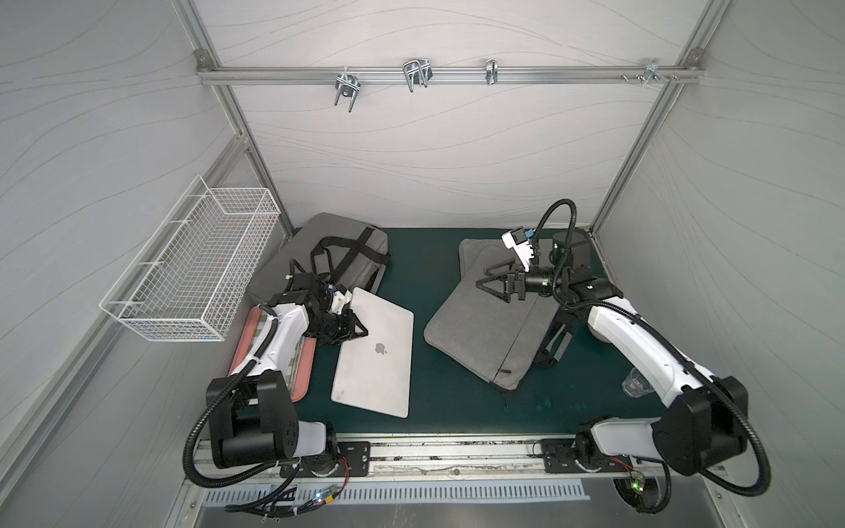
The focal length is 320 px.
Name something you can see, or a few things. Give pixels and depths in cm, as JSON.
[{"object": "aluminium crossbar", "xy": [205, 74], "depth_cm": 77.8}, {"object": "white wire basket", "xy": [193, 276], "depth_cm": 70.5}, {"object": "metal hook small", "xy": [492, 73], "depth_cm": 79.8}]
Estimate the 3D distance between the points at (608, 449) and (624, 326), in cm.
28.1
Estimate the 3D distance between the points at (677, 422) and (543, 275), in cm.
31.8
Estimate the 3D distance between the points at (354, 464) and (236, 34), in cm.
106.1
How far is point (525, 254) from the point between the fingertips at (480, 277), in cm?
11.5
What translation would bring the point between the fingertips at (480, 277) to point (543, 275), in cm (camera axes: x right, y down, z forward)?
12.0, -0.9, -6.8
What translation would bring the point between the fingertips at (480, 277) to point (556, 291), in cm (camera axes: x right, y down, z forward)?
13.0, 2.0, -11.3
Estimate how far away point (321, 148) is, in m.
1.002
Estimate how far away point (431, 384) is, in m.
0.891
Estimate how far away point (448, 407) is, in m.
0.827
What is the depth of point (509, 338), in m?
0.910
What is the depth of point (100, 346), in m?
0.519
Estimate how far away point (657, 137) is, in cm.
94.8
